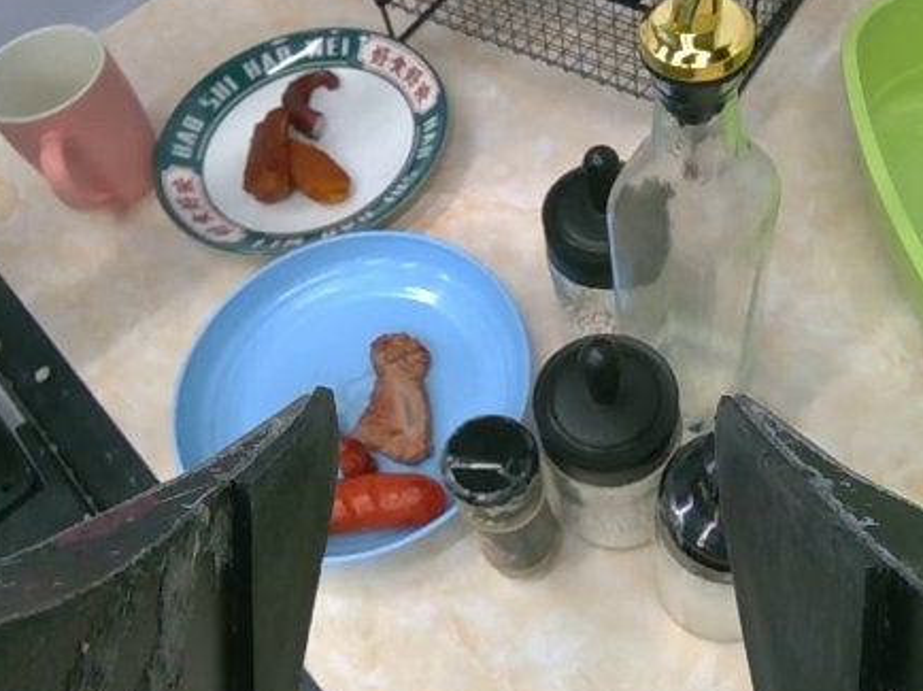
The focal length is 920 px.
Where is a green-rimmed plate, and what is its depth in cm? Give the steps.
Location: (381, 109)
Edges: (157, 177), (445, 102)
Size in the image = √((445 − 157)² + (177 − 102)²) = 298 px
Real size ≈ 19.7 cm
Depth = focal length × real size / size in the image = 920 × 19.7 / 298 = 60.8 cm
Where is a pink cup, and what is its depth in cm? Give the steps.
Location: (56, 98)
Edges: (31, 161), (124, 74)
Size in the image = √((124 − 31)² + (161 − 74)²) = 127 px
Real size ≈ 7.7 cm
Depth = focal length × real size / size in the image = 920 × 7.7 / 127 = 55.8 cm
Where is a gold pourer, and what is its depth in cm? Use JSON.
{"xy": [696, 35], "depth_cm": 27.5}
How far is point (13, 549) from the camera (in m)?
0.490
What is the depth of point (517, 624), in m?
0.446
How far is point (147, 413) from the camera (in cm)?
53.4
